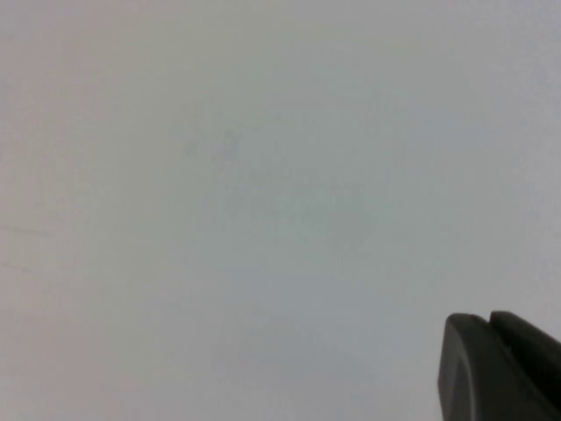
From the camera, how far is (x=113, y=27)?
1.825ft

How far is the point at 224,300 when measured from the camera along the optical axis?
0.586 metres

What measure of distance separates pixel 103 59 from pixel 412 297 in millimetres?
411

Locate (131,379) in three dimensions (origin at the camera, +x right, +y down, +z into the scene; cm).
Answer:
(-16.8, 18.6, 61.3)

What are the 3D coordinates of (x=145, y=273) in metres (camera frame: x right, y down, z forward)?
(-0.147, 0.062, 0.594)

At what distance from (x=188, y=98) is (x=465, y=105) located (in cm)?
28.0

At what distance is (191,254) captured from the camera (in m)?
0.584

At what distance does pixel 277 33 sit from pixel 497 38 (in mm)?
212

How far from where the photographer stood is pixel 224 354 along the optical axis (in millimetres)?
594

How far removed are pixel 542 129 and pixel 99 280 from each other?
0.491 meters

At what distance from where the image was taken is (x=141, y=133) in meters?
0.570

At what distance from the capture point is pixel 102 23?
55.7cm

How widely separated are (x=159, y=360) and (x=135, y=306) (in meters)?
0.068

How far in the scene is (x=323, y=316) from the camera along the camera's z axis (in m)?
0.573

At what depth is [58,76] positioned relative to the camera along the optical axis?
0.572 m

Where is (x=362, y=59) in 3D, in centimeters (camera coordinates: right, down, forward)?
(8.5, -15.8, 53.0)

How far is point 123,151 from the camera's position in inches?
22.66

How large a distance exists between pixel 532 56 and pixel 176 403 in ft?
1.711
